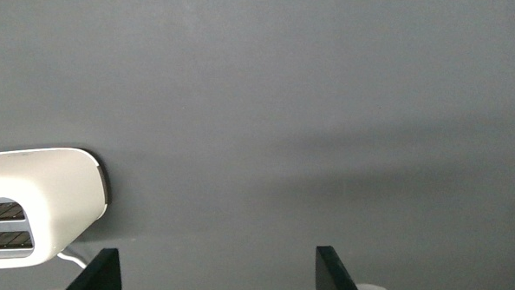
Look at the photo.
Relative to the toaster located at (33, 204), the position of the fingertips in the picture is lower.
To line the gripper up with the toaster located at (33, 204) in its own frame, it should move 253 millimetres to the left and 40 millimetres down.
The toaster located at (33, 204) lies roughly 361 millimetres from the fingertips.
